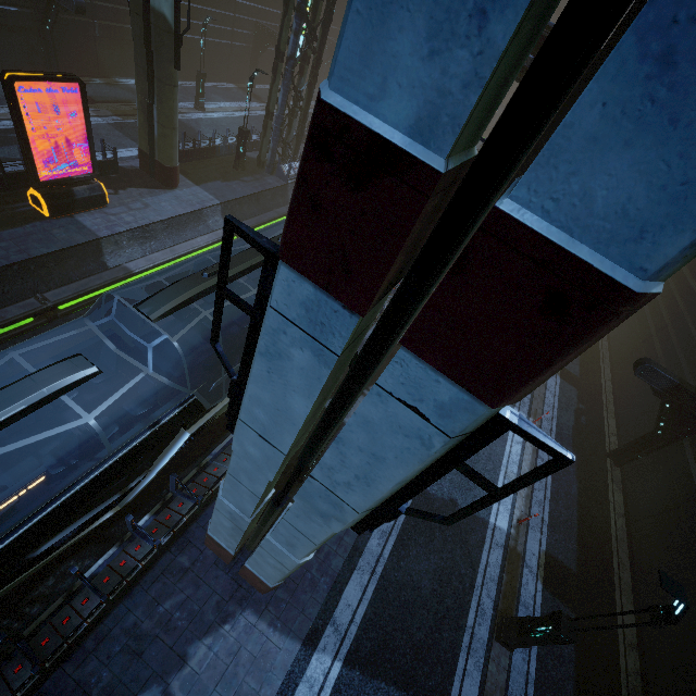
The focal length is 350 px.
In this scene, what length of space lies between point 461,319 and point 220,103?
3489cm

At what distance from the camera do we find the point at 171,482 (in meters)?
8.89

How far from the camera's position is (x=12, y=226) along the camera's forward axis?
1330 cm

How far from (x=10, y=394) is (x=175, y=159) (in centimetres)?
1616

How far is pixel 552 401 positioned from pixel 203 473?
1720 cm

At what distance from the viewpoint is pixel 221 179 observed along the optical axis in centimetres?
2092

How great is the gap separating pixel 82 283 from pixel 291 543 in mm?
12995

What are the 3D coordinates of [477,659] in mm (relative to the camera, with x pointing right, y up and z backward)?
(3553, -8519, -9516)

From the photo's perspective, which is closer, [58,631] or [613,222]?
[613,222]

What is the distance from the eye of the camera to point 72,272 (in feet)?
45.3

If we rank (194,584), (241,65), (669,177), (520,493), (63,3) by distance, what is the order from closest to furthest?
(669,177) < (194,584) < (520,493) < (63,3) < (241,65)

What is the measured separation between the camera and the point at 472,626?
9992mm

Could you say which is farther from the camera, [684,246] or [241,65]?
[241,65]

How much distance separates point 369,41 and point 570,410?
68.7 feet

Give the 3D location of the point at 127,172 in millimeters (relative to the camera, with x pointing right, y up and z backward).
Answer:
(-11460, 9140, -18109)

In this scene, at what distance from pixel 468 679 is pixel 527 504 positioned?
635cm

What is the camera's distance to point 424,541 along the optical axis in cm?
1111

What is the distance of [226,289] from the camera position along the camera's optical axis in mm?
3844

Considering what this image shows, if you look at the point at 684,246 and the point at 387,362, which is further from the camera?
the point at 387,362

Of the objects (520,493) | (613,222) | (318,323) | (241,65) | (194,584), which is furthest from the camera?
(241,65)

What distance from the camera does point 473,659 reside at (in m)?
9.48

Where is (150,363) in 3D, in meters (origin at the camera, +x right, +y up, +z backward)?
(-3.94, -0.31, -6.95)

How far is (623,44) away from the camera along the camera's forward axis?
1.33 m
